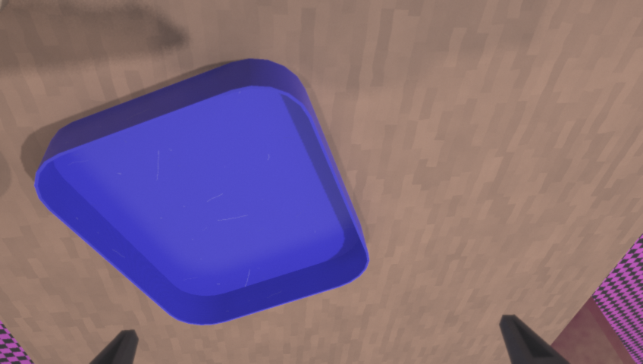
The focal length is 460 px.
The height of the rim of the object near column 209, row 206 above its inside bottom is 0.03 m.
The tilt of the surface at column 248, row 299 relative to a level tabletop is 90 degrees.
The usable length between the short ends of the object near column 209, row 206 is 0.22 m.
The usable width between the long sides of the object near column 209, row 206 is 0.18 m.
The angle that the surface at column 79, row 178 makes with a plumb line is 90 degrees.
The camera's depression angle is 46 degrees.
